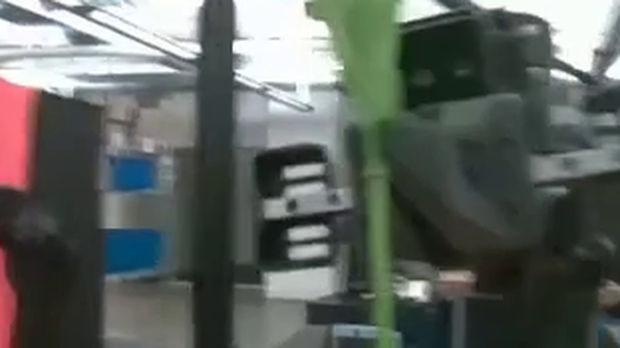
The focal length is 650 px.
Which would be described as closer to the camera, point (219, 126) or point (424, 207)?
point (424, 207)

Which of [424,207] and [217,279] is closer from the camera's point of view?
[424,207]

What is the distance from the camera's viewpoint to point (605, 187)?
0.765 ft

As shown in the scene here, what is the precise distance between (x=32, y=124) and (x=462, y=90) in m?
2.663

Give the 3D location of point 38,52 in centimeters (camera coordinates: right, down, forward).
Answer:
(-190.7, -84.8, 504.6)

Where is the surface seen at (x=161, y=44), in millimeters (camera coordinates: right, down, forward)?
(-1031, -911, 4937)

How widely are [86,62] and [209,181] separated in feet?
15.422

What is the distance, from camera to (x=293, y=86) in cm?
581.1

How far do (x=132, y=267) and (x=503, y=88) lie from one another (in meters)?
4.349

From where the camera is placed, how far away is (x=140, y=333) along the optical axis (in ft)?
16.697

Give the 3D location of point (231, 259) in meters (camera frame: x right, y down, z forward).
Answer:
(-0.079, 0.091, 0.687)

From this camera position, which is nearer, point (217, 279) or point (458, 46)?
point (458, 46)

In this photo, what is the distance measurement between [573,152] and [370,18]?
103 mm

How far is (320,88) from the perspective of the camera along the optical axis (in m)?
5.840

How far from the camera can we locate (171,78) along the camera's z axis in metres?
5.049

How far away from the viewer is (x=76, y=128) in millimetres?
2926

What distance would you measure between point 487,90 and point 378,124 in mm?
106

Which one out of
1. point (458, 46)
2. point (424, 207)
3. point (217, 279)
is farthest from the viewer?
point (217, 279)

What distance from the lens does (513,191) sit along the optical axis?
0.745 feet

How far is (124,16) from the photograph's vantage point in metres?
4.834

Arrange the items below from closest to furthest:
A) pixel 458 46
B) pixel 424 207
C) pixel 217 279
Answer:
pixel 424 207 < pixel 458 46 < pixel 217 279

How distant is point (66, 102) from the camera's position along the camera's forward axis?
113.37 inches

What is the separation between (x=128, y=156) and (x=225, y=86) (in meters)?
3.892
